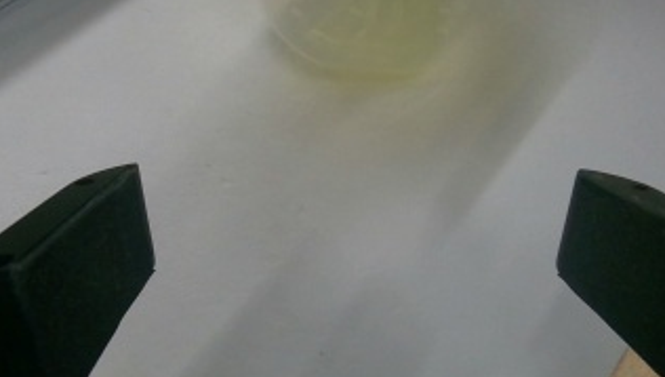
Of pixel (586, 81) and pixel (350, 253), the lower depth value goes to pixel (350, 253).
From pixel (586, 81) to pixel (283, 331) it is 139 mm.
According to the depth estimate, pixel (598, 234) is 85 mm from the camera.
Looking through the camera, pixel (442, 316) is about 129 mm away.
